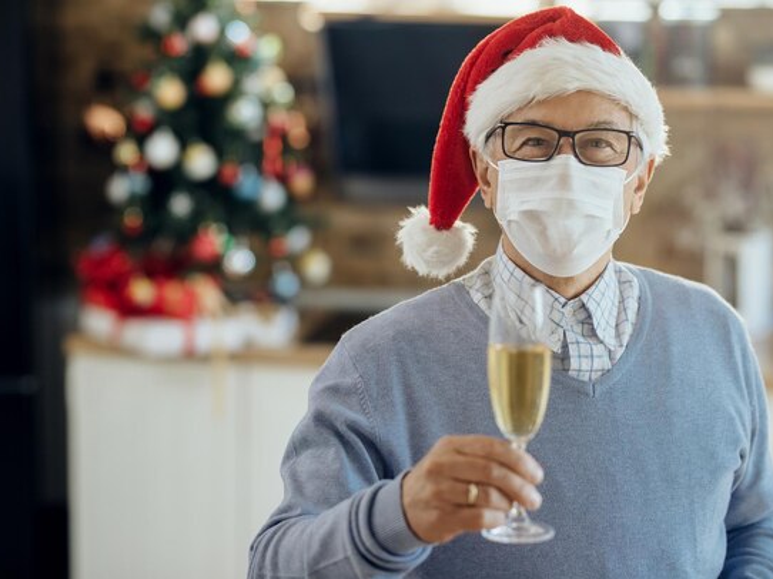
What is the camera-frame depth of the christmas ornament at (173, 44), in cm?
343.0
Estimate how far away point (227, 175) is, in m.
3.426
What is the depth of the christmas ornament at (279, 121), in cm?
353.3
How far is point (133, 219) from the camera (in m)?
3.488
